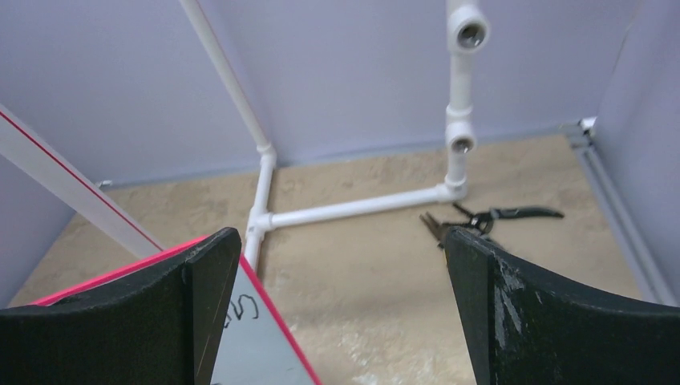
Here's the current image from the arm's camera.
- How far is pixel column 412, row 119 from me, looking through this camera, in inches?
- I'd say 26.8 in.
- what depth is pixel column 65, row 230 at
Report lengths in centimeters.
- 82.0 cm or so.
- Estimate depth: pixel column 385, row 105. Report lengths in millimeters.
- Depth: 662 mm.
